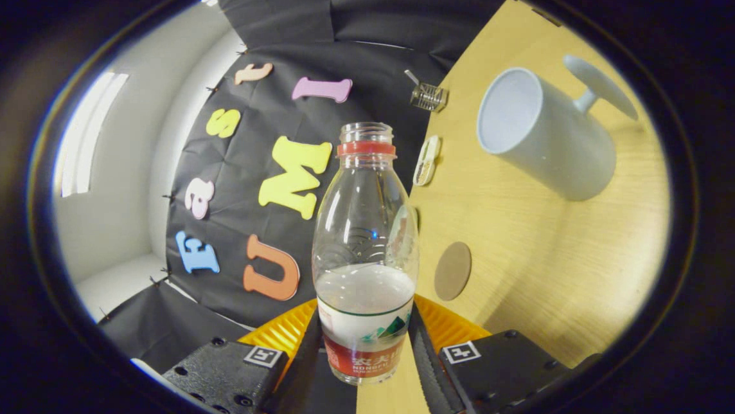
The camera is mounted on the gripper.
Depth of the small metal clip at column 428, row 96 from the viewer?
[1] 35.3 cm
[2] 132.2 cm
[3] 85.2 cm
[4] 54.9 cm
4

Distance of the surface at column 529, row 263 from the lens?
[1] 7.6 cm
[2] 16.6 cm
2

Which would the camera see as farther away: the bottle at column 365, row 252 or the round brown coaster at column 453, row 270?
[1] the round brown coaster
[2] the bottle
1

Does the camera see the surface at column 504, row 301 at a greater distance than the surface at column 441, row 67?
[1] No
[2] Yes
1

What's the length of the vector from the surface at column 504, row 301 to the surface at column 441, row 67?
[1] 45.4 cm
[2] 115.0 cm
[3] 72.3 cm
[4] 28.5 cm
2

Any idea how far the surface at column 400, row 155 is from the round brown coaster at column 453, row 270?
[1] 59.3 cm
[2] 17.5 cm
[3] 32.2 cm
1

